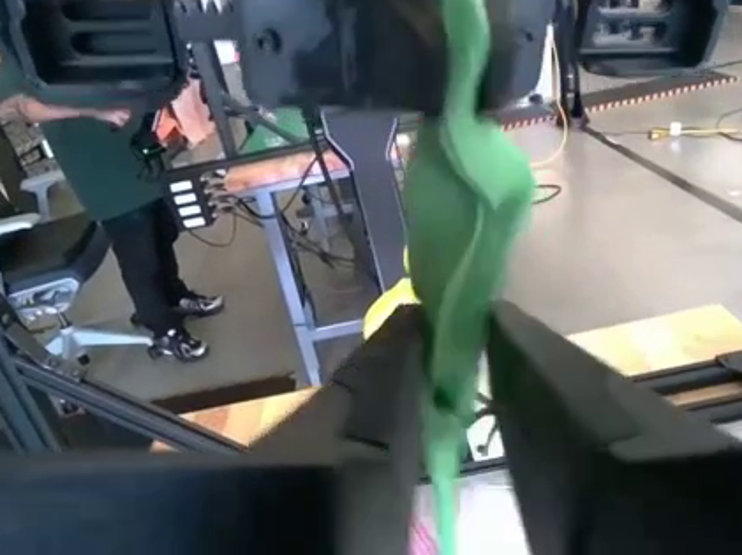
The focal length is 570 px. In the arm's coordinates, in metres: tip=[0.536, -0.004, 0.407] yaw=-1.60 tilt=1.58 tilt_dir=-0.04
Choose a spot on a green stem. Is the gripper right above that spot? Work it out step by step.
Green stem: pixel (453, 258)
Going straight down, the gripper lands at: (442, 332)
Gap right in the image ≈ 0.004 m
Gap up in the image ≈ -0.004 m
Image right, in the arm's axes = (cos(yaw), sin(yaw)) = (cos(-1.60), sin(-1.60)) = (-0.029, -1.000)
Image up, in the arm's axes = (-sin(yaw), cos(yaw)) = (1.000, -0.029)
Move = gap right * image right + gap up * image up = 0.004 * (-0.029, -1.000) + (-0.004) * (1.000, -0.029) = (-0.004, -0.004) m
Target = tip + move = (0.536, -0.004) + (-0.004, -0.004) = (0.532, -0.008) m
Length of the move = sqrt((-0.004)^2 + (-0.004)^2) = 0.006 m
Lined up (within 0.02 m)? 0.006 < 0.02, so yes
